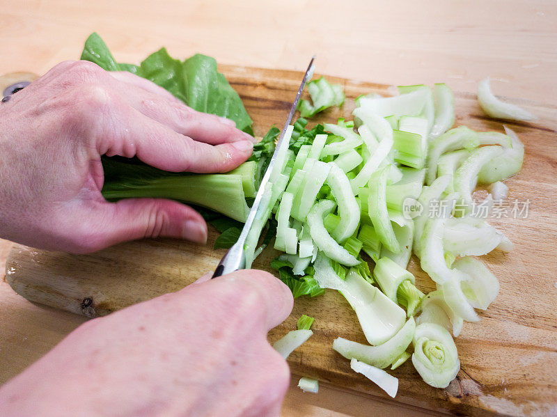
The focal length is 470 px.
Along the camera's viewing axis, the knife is 274 mm out.
